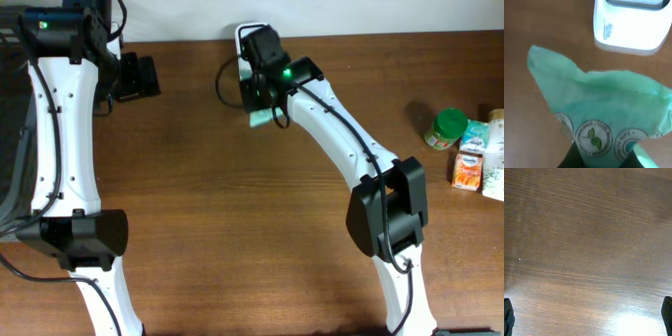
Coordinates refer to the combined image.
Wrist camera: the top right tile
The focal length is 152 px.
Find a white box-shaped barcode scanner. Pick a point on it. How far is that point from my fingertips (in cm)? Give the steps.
Where the fingertips would meet: at (599, 139), depth ≈ 9.5 cm
White box-shaped barcode scanner: at (634, 23), depth ≈ 17.1 cm
Forward = object depth − fingertip depth = 17.1 − 9.5 = 7.6 cm
Right of the fingertips ≈ 3.9 cm
Down from the fingertips ≈ -10.3 cm
Distance = √(forward² + right² + down²) = √(7.6² + 3.9² + (-10.3)²) = 13.4 cm
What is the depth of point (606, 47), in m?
0.231
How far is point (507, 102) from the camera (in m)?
0.229
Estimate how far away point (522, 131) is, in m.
0.223
